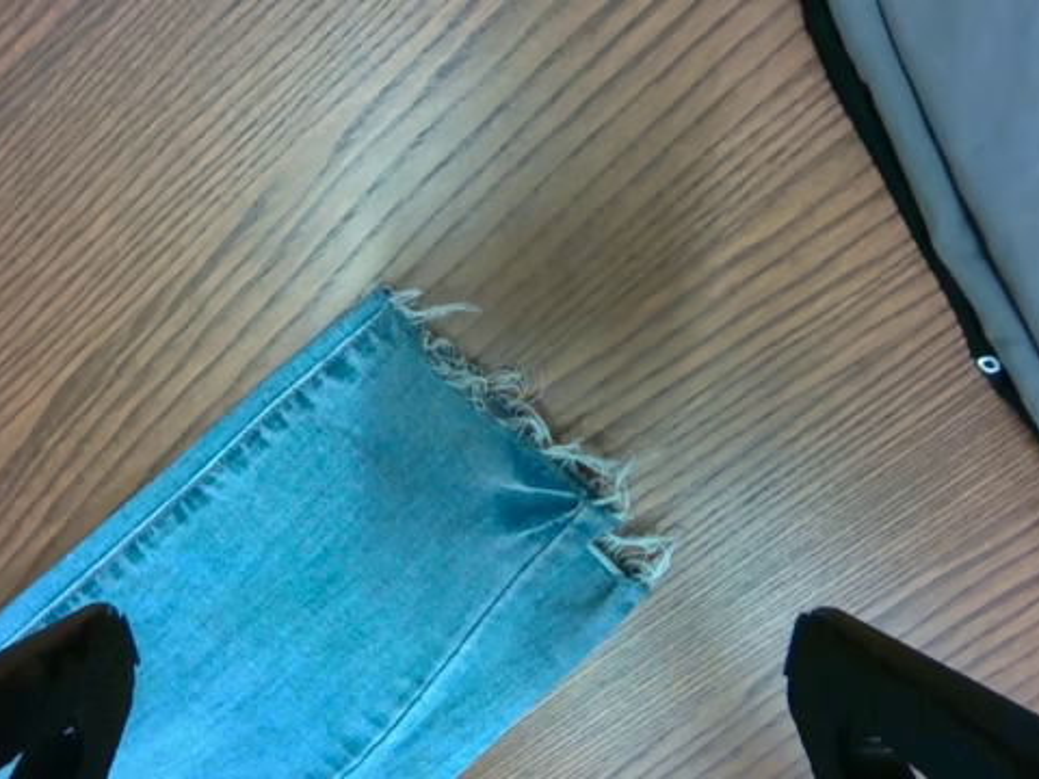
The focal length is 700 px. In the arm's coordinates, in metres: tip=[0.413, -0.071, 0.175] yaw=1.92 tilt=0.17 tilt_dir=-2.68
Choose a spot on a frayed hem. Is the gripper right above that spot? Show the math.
Frayed hem: at (501, 392)
Going straight down, the gripper lands at: (470, 355)
Error right in the image ≈ 0.012 m
Error up in the image ≈ -0.015 m
Image right, in the arm's axes = (cos(yaw), sin(yaw)) = (cos(1.92), sin(1.92)) = (-0.342, 0.940)
Image up, in the arm's axes = (-sin(yaw), cos(yaw)) = (-0.940, -0.342)
Move = error right · image right + error up · image up = 0.012 · (-0.342, 0.940) + (-0.015) · (-0.940, -0.342) = (0.010, 0.016) m
Target = tip + move = (0.413, -0.071) + (0.010, 0.016) = (0.423, -0.055) m
Length of the move = √(0.010² + 0.016²) = 0.019 m
Lined up (within 0.02 m)? 0.019 < 0.02, so yes
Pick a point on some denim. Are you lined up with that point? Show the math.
Denim: at (362, 581)
Going straight down, the gripper lands at: (470, 355)
Error right in the image ≈ -0.045 m
Error up in the image ≈ -0.097 m
Image right, in the arm's axes = (cos(yaw), sin(yaw)) = (cos(1.92), sin(1.92)) = (-0.342, 0.940)
Image up, in the arm's axes = (-sin(yaw), cos(yaw)) = (-0.940, -0.342)
Move = error right · image right + error up · image up = -0.045 · (-0.342, 0.940) + (-0.097) · (-0.940, -0.342) = (0.107, -0.009) m
Target = tip + move = (0.413, -0.071) + (0.107, -0.009) = (0.520, -0.080) m
Length of the move = √(0.107² + (-0.009)²) = 0.107 m
Lined up (within 0.02 m)? 0.107 ≥ 0.02, so no
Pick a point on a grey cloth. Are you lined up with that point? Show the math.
Grey cloth: at (1011, 83)
Going straight down, the gripper lands at: (470, 355)
Error right in the image ≈ 0.178 m
Error up in the image ≈ 0.096 m
Image right, in the arm's axes = (cos(yaw), sin(yaw)) = (cos(1.92), sin(1.92)) = (-0.342, 0.940)
Image up, in the arm's axes = (-sin(yaw), cos(yaw)) = (-0.940, -0.342)
Move = error right · image right + error up · image up = 0.178 · (-0.342, 0.940) + 0.096 · (-0.940, -0.342) = (-0.151, 0.134) m
Target = tip + move = (0.413, -0.071) + (-0.151, 0.134) = (0.262, 0.063) m
Length of the move = √((-0.151)² + 0.134²) = 0.202 m
Lined up (within 0.02 m)? 0.202 ≥ 0.02, so no
